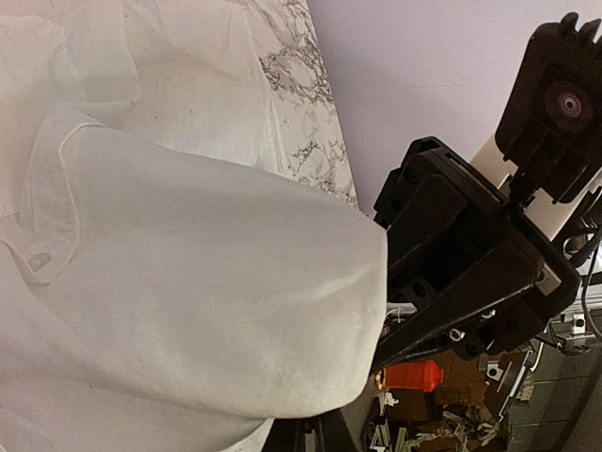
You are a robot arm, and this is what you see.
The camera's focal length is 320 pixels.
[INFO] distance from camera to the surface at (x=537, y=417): 236.2 cm
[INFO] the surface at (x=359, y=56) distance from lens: 60.7 cm
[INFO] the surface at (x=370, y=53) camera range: 59.6 cm
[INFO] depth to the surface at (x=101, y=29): 17.0 cm
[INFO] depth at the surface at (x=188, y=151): 25.6 cm
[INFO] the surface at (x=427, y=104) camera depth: 60.2 cm
